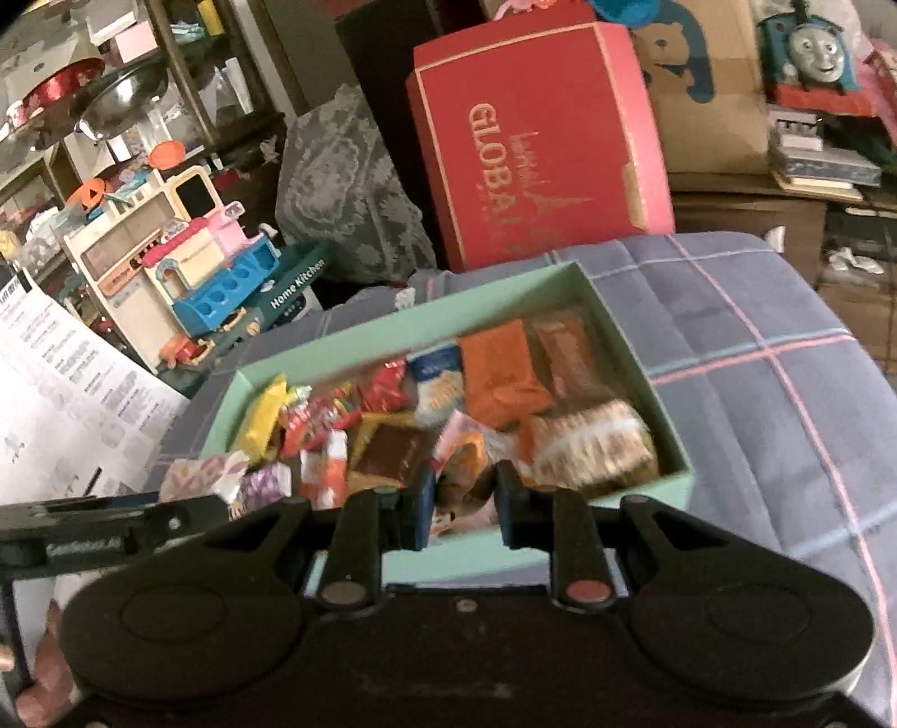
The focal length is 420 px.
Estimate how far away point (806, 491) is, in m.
0.197
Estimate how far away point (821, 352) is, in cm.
26.7
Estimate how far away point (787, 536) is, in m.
0.184
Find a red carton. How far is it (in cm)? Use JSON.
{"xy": [533, 117], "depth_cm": 49.2}
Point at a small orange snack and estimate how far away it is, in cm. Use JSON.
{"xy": [503, 387], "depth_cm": 31.9}
